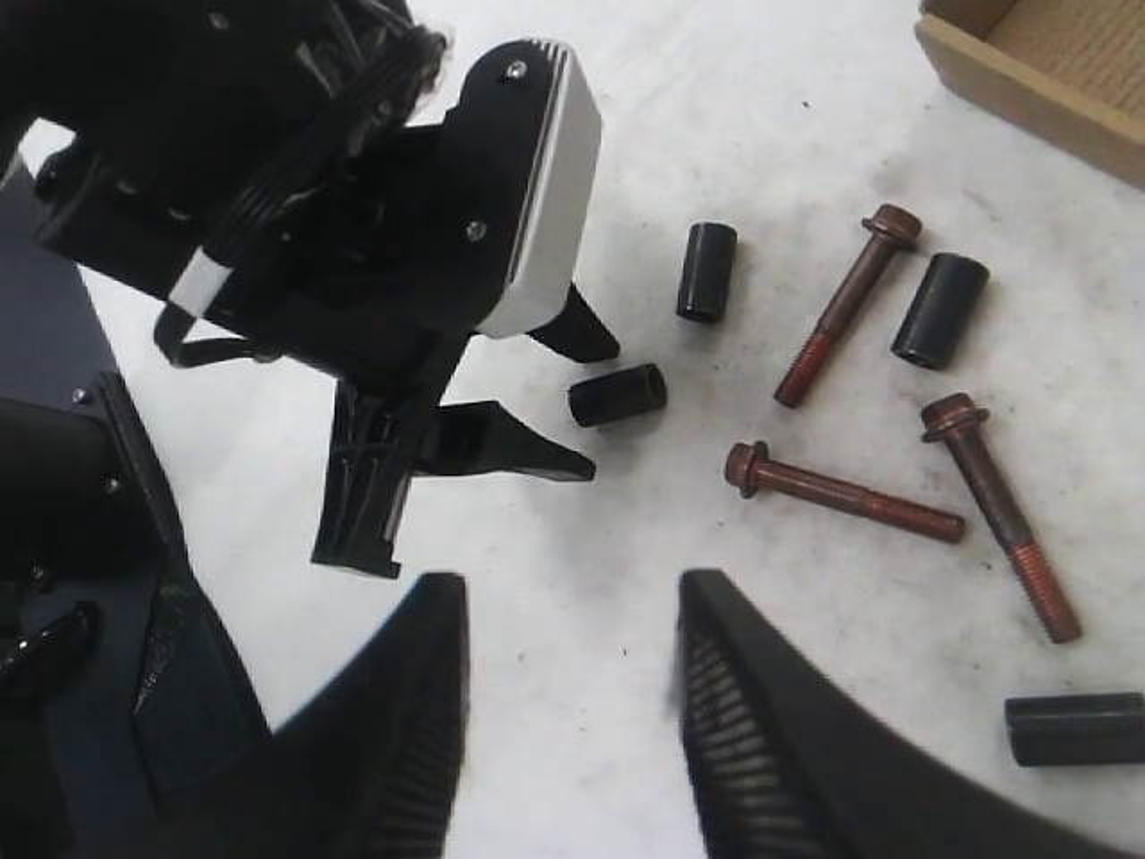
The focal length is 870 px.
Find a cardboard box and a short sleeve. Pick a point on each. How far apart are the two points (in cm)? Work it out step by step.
Cardboard box: pixel (1020, 81), depth ≈ 25.0 cm
Short sleeve: pixel (618, 394), depth ≈ 32.2 cm
Gap in the image plane ≈ 14.1 cm
Depth gap = 32.2 − 25.0 = 7.2 cm
Total distance = √(gap in the image plane² + depth gap²) = √(14.1² + 7.2²) = 15.8 cm
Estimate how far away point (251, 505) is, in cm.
43.3
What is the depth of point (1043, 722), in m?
0.233
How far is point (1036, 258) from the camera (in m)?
0.273
